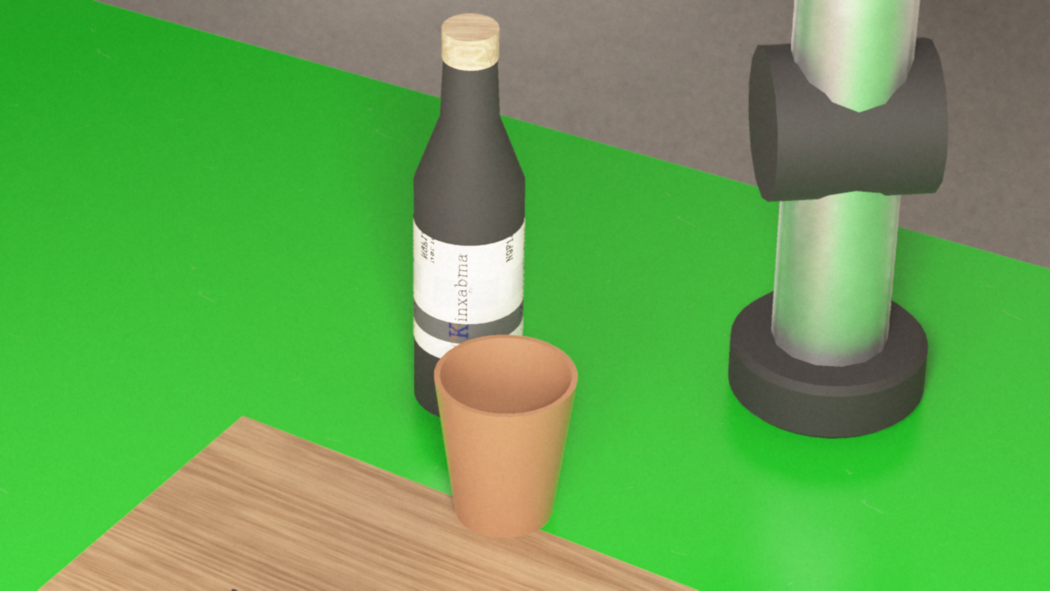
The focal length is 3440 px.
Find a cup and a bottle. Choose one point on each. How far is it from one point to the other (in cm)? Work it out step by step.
Cup: pixel (505, 430), depth ≈ 175.0 cm
Bottle: pixel (466, 209), depth ≈ 181.2 cm
Offset across the image ≈ 11.6 cm
Depth offset = 181.2 - 175.0 = 6.2 cm
Straight-line distance = √(offset across the image² + depth offset²) = √(11.6² + 6.2²) = 13.2 cm
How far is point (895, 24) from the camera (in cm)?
176.1
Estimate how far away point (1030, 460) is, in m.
1.867
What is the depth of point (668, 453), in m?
1.867
